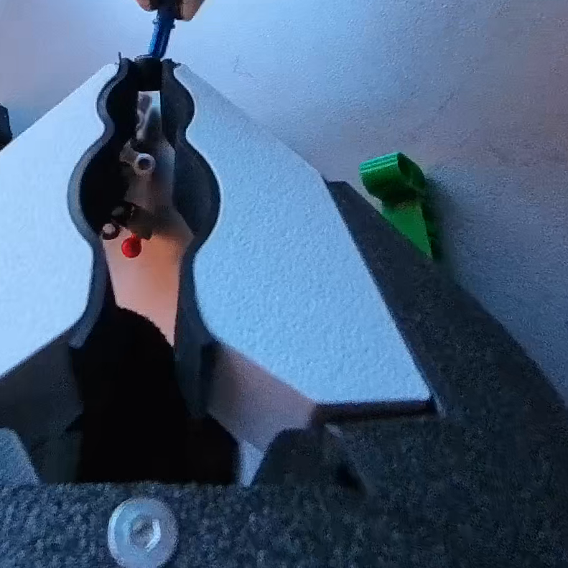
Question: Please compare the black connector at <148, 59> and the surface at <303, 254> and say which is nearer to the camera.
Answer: The surface at <303, 254>.

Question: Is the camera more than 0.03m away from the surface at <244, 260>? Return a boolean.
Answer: True

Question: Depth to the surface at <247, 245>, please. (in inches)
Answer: 3.4in.

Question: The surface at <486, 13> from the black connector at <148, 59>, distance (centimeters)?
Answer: 7.5cm.

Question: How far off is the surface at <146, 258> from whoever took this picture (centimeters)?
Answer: 17.4cm.

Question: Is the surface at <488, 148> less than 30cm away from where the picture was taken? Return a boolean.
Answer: True

